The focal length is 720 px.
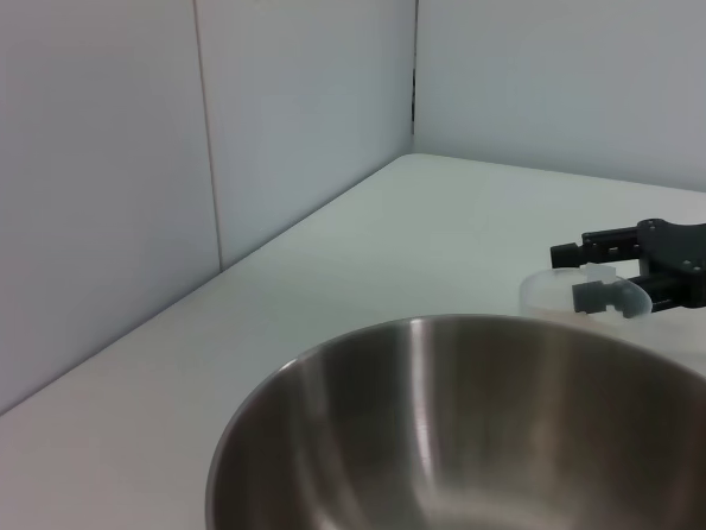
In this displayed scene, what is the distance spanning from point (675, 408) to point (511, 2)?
0.600 metres

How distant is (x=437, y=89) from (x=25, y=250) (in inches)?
22.80

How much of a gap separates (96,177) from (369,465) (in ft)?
0.872

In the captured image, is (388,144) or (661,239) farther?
(388,144)

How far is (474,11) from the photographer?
0.830 meters

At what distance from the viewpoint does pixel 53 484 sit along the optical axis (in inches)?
15.39

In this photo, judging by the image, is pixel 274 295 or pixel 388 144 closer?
pixel 274 295

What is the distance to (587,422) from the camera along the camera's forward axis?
348 millimetres

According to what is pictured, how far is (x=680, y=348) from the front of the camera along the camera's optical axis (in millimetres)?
498

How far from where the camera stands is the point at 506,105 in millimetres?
853

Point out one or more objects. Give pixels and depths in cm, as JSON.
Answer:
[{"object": "wall panels", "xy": [189, 136], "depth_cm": 54.9}]

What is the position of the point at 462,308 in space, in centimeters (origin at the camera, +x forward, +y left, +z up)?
(55.2, -8.3, -3.3)

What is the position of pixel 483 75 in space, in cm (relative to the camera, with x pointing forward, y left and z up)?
(85.3, -15.3, 22.2)

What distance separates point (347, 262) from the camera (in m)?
0.628

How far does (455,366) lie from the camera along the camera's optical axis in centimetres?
36.3

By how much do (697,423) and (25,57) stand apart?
1.289 ft

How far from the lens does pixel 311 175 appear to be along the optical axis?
72.3 cm

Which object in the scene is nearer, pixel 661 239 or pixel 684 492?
pixel 684 492
